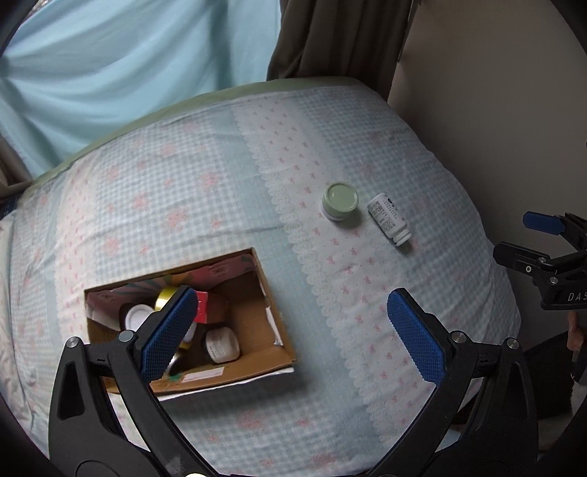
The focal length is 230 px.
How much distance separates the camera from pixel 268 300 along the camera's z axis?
0.914 ft

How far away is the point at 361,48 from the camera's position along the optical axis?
2.102 ft

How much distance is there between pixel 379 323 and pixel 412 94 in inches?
32.33

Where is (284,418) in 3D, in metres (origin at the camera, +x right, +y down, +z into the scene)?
(-0.016, 0.322, 0.271)

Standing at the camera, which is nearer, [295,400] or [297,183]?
[295,400]

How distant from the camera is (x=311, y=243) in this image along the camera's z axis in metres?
0.419

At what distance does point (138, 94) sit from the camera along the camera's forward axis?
610mm

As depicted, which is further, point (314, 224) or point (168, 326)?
point (314, 224)

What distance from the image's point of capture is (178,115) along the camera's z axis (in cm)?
53.5

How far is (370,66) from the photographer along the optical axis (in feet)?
2.333

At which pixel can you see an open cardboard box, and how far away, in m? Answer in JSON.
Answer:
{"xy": [257, 352], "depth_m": 0.310}

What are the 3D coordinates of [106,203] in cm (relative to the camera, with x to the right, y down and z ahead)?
(-45.4, -5.1, 40.6)

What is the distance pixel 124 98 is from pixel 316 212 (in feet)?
2.803

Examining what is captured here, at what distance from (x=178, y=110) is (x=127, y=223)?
0.373 metres

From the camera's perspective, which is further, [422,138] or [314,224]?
[422,138]

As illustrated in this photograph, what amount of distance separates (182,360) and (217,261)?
19.1cm

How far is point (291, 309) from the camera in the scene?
0.366 meters

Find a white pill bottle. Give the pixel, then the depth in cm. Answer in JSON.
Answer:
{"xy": [390, 218], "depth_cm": 40.8}

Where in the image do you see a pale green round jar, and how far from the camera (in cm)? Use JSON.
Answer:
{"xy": [340, 201], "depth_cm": 41.8}

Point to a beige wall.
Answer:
(495, 110)

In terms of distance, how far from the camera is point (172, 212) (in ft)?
1.359
